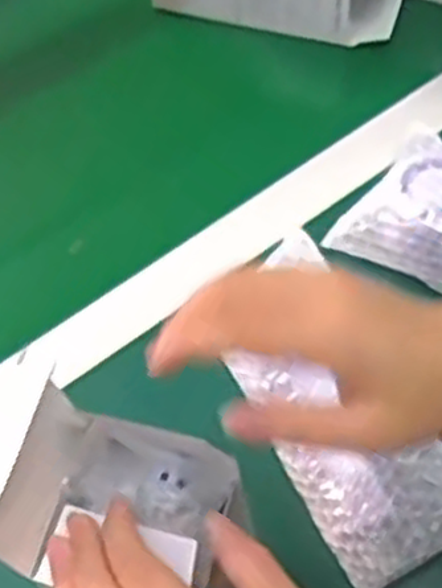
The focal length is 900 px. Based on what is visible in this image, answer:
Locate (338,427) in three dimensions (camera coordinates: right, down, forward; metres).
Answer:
(0.043, 0.049, 0.325)

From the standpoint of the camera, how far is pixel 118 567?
33.2 centimetres

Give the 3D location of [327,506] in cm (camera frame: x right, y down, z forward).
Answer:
(5.8, 11.7, 48.6)

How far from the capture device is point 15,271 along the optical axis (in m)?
0.642

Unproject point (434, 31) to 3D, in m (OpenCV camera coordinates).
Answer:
(0.178, -0.218, 0.756)

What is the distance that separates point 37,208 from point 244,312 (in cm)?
35.8

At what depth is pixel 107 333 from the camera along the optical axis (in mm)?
594

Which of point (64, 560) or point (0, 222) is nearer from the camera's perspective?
point (64, 560)

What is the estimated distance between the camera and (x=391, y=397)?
0.323 m

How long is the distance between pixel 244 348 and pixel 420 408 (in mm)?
68

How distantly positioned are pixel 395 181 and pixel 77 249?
8.93 inches

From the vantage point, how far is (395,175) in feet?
1.899

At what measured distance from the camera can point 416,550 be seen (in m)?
0.466

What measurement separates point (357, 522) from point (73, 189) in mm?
329

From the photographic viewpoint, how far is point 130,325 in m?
0.596

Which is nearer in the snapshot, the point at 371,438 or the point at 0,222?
the point at 371,438

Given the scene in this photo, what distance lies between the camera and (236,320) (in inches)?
12.88

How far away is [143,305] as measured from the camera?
0.608m

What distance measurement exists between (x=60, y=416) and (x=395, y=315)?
5.65 inches

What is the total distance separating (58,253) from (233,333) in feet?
1.135
